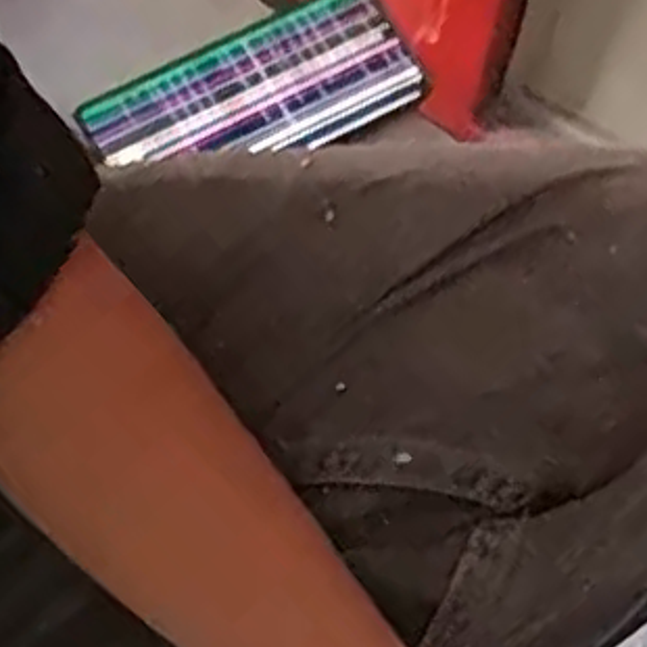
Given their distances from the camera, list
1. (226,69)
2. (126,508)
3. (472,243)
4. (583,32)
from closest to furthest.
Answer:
(126,508) < (472,243) < (226,69) < (583,32)

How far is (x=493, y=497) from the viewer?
0.317 metres

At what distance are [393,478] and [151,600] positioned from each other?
73 millimetres

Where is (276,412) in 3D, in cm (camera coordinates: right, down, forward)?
(-1.3, 2.5, 34.0)

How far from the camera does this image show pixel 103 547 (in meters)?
0.319

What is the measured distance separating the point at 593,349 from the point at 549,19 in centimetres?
47.5

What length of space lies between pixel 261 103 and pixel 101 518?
32.7 centimetres

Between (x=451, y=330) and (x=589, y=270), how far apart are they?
4.2 cm

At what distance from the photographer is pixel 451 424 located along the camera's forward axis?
0.328 metres

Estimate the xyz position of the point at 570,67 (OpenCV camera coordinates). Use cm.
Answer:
(15.7, -16.1, 76.2)

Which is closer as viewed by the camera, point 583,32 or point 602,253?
point 602,253

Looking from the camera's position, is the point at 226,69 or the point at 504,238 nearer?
the point at 504,238

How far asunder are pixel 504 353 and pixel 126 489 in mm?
110

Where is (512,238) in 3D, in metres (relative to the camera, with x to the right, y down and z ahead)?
(0.054, -0.024, 0.342)

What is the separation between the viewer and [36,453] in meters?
0.327

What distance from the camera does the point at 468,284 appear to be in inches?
13.48

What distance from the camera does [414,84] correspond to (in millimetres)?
604

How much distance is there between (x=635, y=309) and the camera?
32.0 centimetres

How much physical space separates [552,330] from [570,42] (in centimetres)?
46.4

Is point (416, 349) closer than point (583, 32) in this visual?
Yes

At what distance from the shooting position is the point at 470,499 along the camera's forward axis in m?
0.317

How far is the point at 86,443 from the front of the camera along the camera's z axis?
1.061ft

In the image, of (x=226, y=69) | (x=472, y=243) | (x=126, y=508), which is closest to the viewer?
(x=126, y=508)
